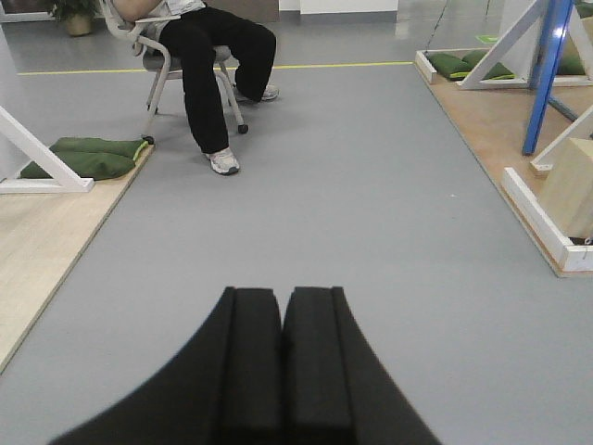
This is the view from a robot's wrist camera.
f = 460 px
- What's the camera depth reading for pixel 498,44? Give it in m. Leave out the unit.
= 2.61
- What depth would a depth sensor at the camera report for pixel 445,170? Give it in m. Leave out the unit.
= 1.97
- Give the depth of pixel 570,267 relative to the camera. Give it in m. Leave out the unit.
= 1.36
